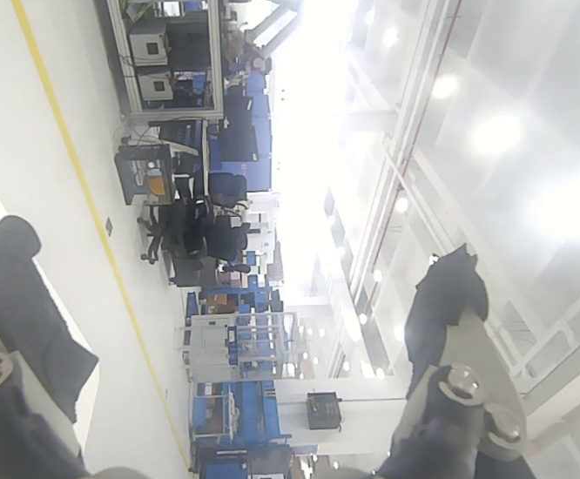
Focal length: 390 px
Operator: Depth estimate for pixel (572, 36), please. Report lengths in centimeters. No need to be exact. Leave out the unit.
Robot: 512
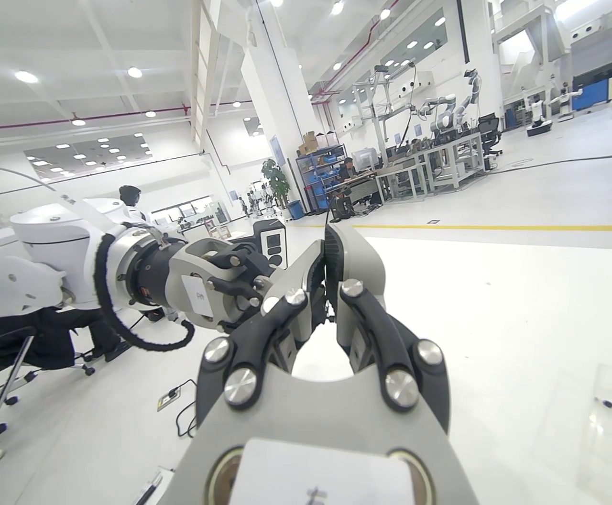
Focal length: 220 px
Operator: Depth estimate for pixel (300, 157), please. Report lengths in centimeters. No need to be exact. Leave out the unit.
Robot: 466
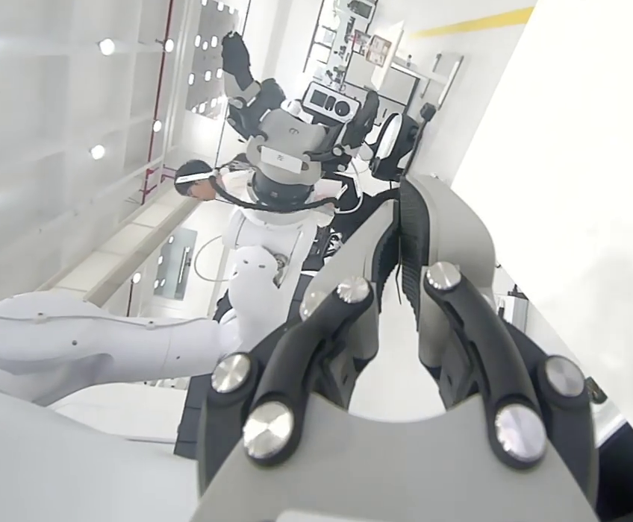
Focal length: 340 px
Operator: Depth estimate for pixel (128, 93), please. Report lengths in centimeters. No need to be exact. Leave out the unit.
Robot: 636
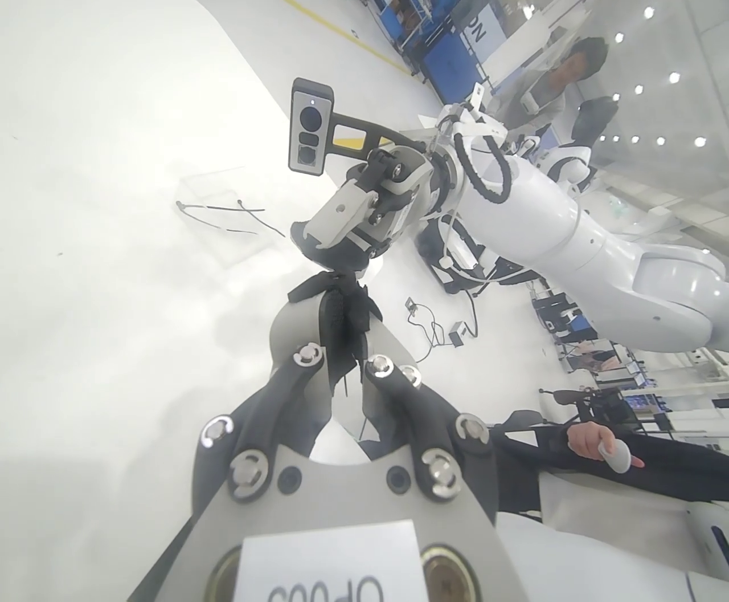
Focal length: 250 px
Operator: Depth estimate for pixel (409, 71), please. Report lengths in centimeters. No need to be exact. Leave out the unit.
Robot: 455
